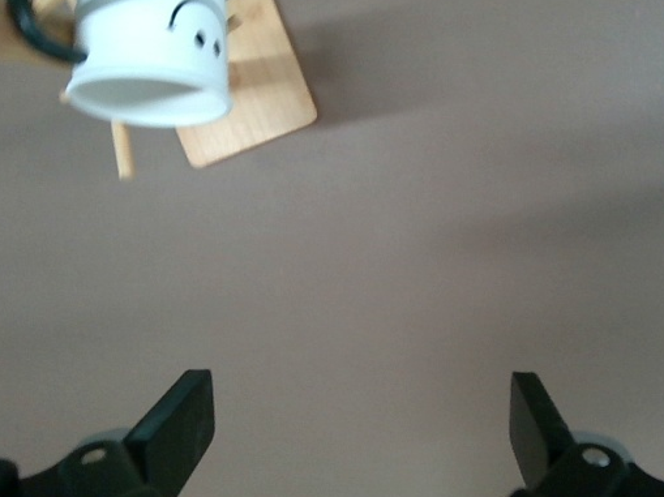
**How far away along the pointing direction is the cup located at (148, 55) from the gripper fingertips (centimeters)? Answer in JSON.**
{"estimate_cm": 11.9}

**How far do I need to slide sideways to line up with the cup located at (148, 55) (centimeters)? Answer in JSON. Count right as positive.**
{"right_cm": -12.3}

